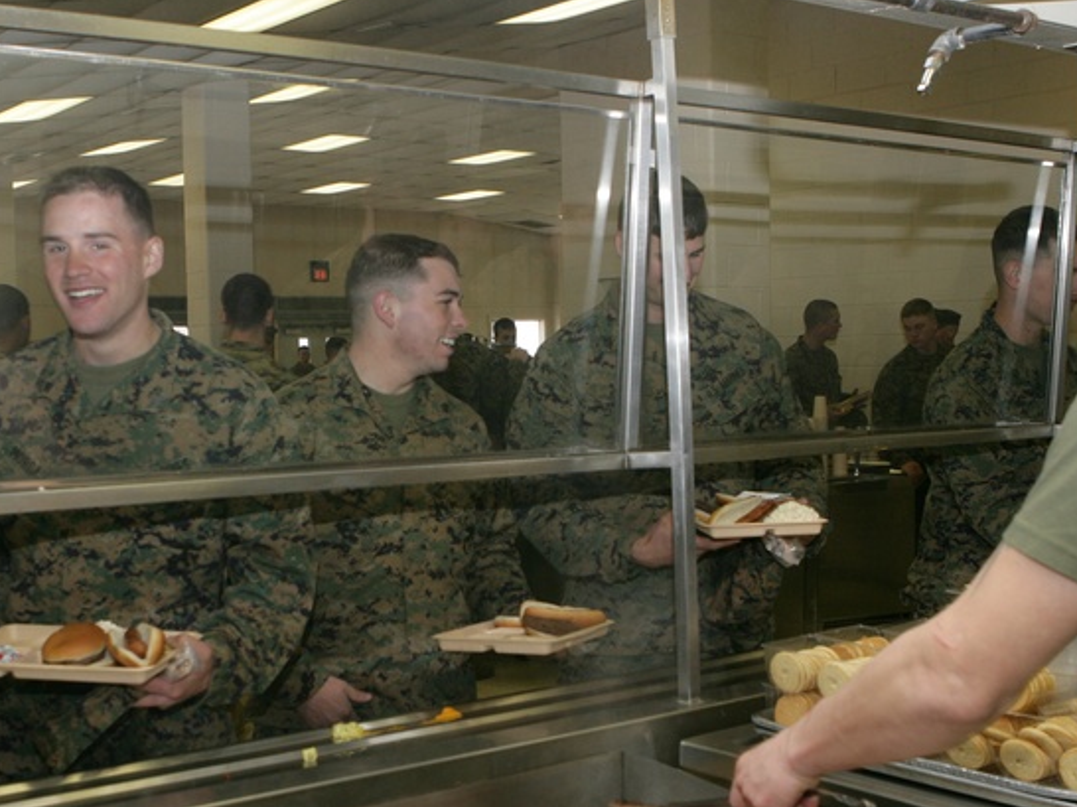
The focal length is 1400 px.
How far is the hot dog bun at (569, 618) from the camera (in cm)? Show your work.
Edges: (520, 611), (607, 623)
True size ≈ 15.0 cm
Size in the image = √((607 - 520)² + (623 - 611)²) = 88 px
Distance = focal length · true size / size in the image = 1400 · 15.0 / 88 = 238.6 cm
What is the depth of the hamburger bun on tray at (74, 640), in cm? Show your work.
Edges: (42, 644), (108, 644)
True size ≈ 8.9 cm
Size in the image = 108 - 42 = 66 px
Distance = focal length · true size / size in the image = 1400 · 8.9 / 66 = 188.8 cm
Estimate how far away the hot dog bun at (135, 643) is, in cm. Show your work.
Edges: (108, 647), (169, 647)
True size ≈ 8.4 cm
Size in the image = 169 - 108 = 61 px
Distance = focal length · true size / size in the image = 1400 · 8.4 / 61 = 192.8 cm
